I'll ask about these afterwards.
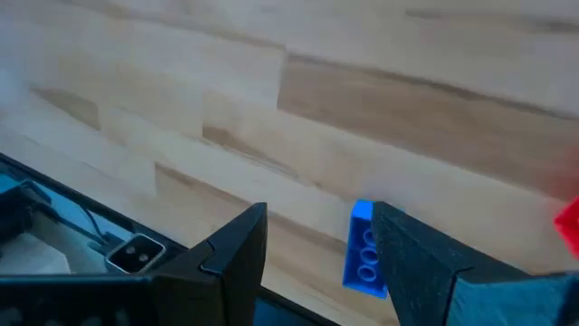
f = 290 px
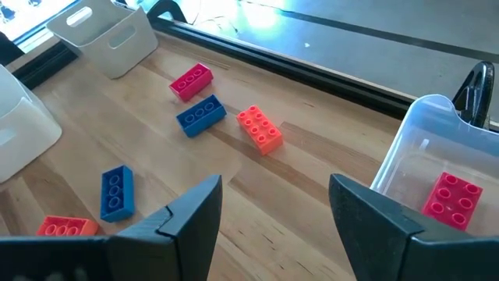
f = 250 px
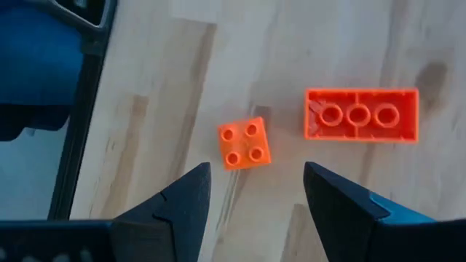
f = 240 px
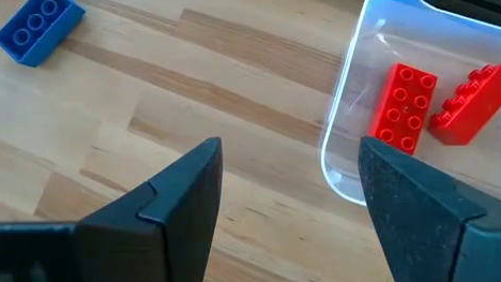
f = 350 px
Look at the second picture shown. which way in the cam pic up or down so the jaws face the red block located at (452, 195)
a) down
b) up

a)

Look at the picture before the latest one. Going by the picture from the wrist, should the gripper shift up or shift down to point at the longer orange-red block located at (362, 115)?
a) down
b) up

b)

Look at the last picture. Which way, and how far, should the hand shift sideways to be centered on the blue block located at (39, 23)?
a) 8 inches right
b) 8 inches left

b)

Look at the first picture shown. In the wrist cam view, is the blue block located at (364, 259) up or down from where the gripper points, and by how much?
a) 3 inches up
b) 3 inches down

b)

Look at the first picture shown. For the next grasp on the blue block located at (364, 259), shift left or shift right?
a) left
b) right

b)

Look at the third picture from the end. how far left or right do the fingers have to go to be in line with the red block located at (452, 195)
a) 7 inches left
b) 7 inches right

b)

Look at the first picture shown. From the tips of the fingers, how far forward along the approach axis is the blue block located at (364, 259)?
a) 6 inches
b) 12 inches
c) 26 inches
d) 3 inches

d)

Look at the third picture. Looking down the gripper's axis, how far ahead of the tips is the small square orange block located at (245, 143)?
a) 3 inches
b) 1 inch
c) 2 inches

c)

